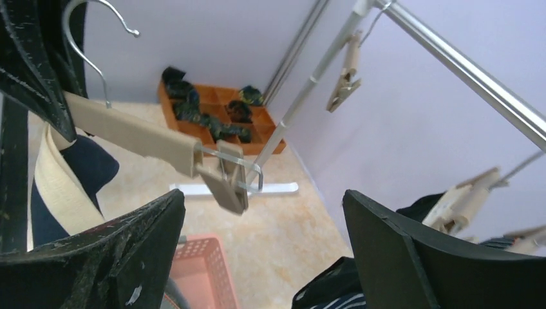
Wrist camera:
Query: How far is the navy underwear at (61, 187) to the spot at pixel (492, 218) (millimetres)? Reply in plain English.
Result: As the crow flies, the navy underwear at (61, 187) to the spot at pixel (492, 218) is 706 millimetres.
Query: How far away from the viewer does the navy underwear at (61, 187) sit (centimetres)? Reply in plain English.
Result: The estimated depth of the navy underwear at (61, 187) from the camera is 28.0 centimetres.
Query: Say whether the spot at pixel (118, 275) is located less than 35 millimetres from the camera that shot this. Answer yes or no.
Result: No
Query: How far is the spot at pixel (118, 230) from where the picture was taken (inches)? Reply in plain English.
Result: Seen from the camera, the spot at pixel (118, 230) lies at a depth of 3.5 inches.
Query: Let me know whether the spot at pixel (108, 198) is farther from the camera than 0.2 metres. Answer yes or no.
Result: Yes
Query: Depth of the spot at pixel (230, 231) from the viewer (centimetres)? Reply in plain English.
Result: Measured from the camera, the spot at pixel (230, 231) is 65.4 centimetres away.
